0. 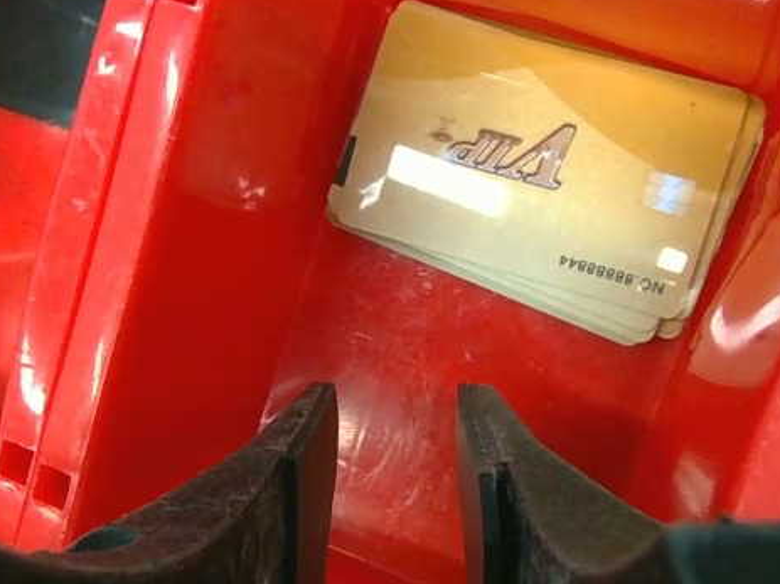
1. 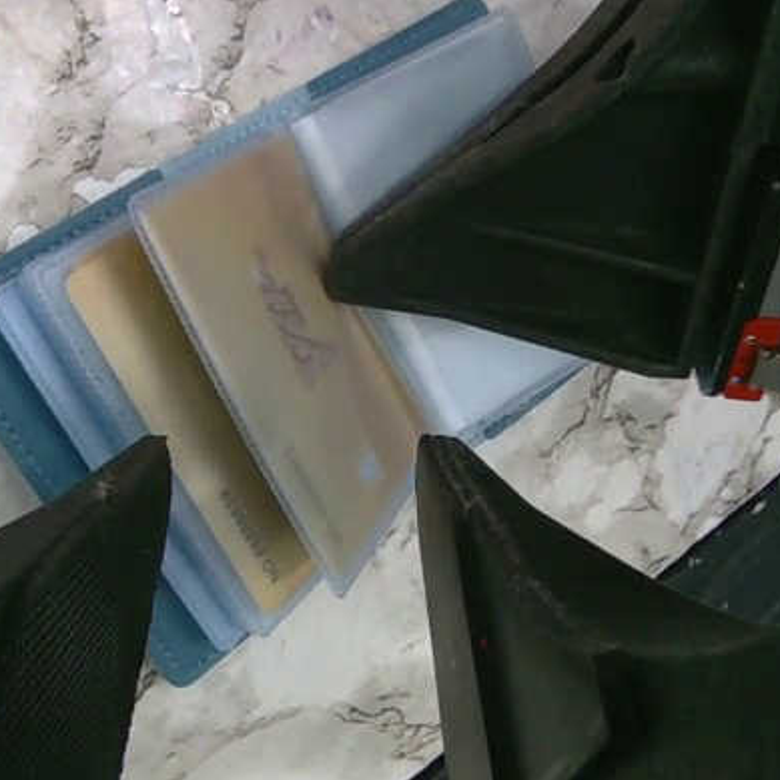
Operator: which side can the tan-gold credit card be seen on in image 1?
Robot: Left
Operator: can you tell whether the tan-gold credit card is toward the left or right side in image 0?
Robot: Right
